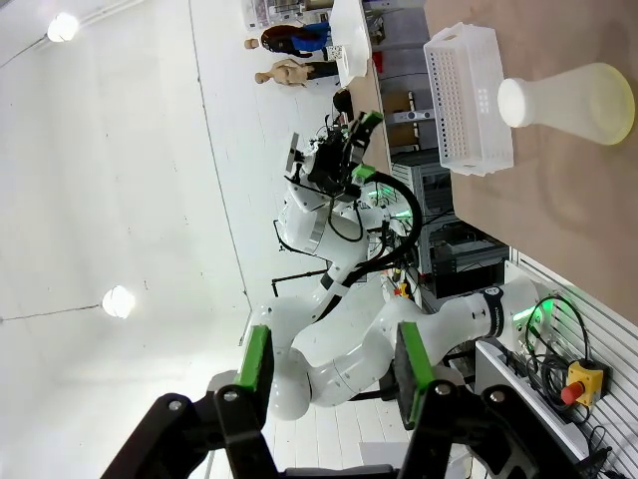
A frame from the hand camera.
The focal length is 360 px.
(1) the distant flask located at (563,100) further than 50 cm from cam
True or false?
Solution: false
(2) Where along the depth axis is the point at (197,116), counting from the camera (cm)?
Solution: The depth is 399 cm.
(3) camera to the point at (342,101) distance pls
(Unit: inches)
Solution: 95 in, roughly.
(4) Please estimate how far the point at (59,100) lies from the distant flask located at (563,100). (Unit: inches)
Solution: I get 207 in.
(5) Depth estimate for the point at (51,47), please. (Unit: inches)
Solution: Estimated at 130 in.
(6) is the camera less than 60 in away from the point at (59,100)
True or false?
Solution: false
